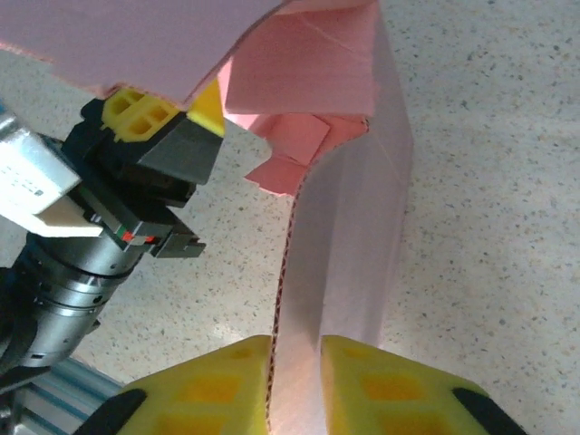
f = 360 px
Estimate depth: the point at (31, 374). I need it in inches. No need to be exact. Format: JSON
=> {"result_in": 9}
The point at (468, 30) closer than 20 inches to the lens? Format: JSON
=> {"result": true}
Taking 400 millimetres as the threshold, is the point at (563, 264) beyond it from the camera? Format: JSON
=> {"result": false}
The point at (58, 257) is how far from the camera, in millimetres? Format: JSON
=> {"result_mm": 189}
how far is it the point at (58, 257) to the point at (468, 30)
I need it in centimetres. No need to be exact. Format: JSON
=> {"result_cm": 29}
